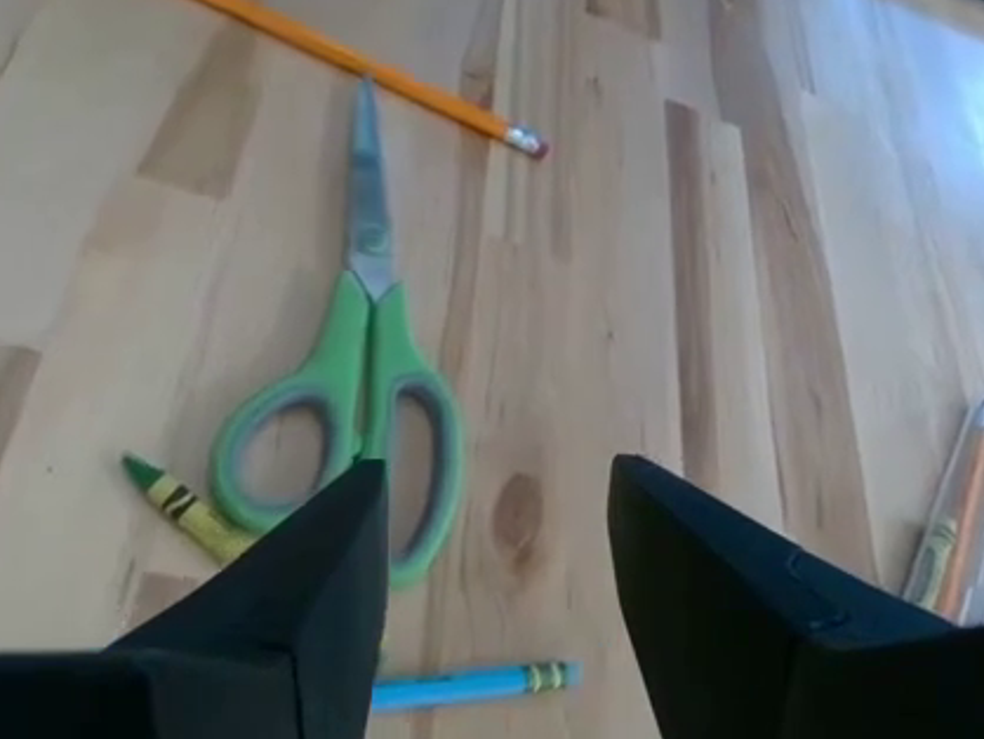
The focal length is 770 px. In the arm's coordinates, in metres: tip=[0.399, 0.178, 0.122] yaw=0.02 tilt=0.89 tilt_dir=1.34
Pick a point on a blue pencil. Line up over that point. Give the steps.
Blue pencil: at (469, 686)
Spot straight below the gripper: (334, 627)
Error right in the picture: about 0.041 m
Error up in the picture: about -0.015 m
Picture right, in the arm's axes = (cos(yaw), sin(yaw)) = (cos(0.02), sin(0.02)) = (1.000, 0.020)
Picture up, in the arm's axes = (-sin(yaw), cos(yaw)) = (-0.020, 1.000)
Move = error right * picture right + error up * picture up = 0.041 * (1.000, 0.020) + (-0.015) * (-0.020, 1.000) = (0.041, -0.014) m
Goal = tip + move = (0.399, 0.178) + (0.041, -0.014) = (0.440, 0.164) m
Length of the move = sqrt(0.041^2 + (-0.014)^2) = 0.043 m
Already lined up (within 0.02 m)? 0.043 >= 0.02, so no
